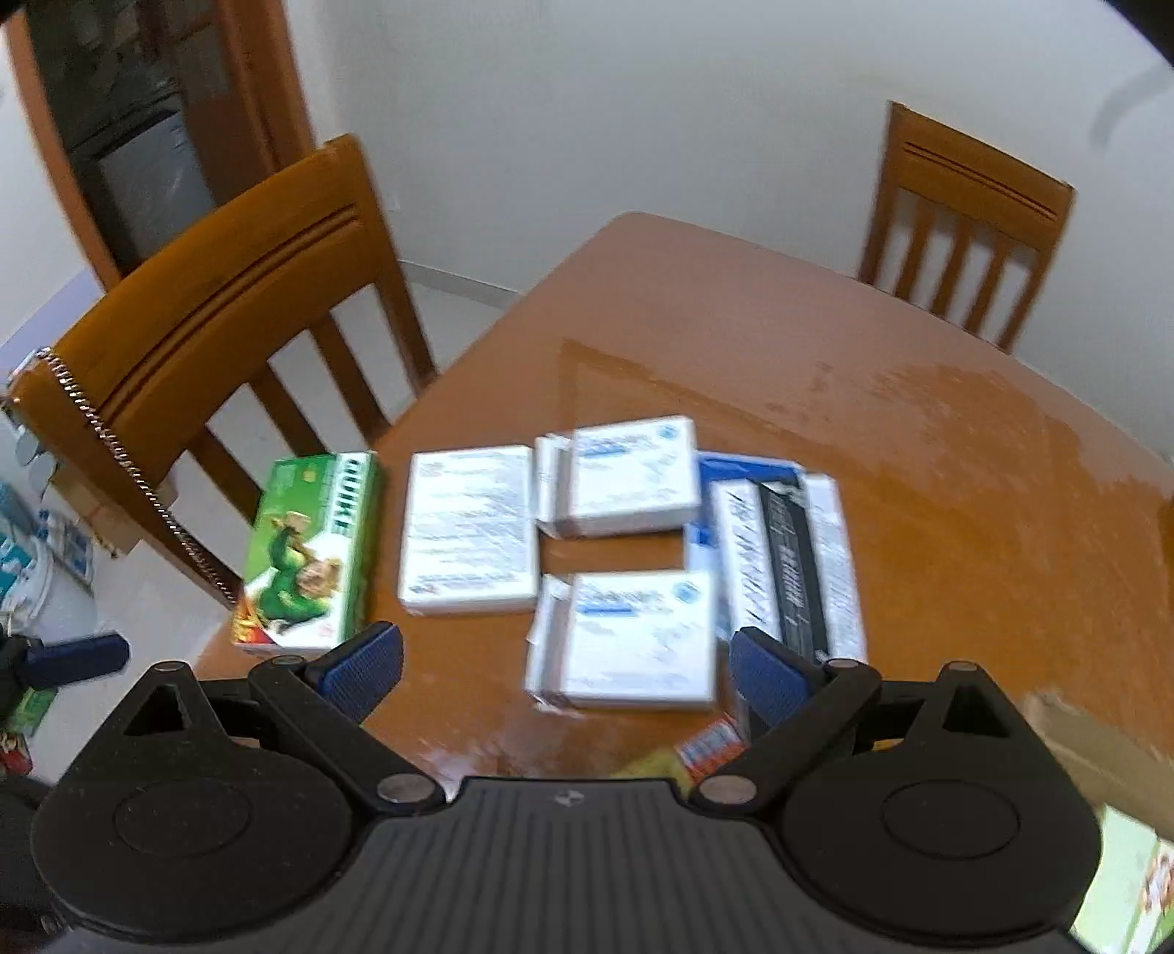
1. How far should the jaws open to grab the white box at pixel (470, 541)? Tell me briefly.
About 72 millimetres across.
2. How far is the white box at pixel (470, 541) from me, looking through this camera? Tell me briefly.
About 287 millimetres.
3. What's the range from the camera to the green box at pixel (307, 564)? Tell me briefly.
Around 277 millimetres.
